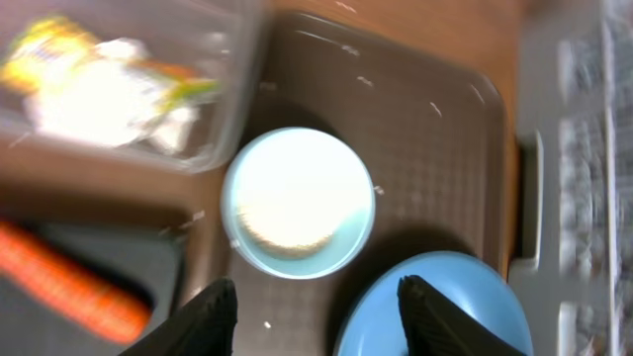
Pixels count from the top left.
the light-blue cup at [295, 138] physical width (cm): 12.3
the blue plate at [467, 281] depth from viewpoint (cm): 33.0
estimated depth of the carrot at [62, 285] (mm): 220
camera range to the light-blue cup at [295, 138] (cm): 26.4
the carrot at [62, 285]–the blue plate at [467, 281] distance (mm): 350
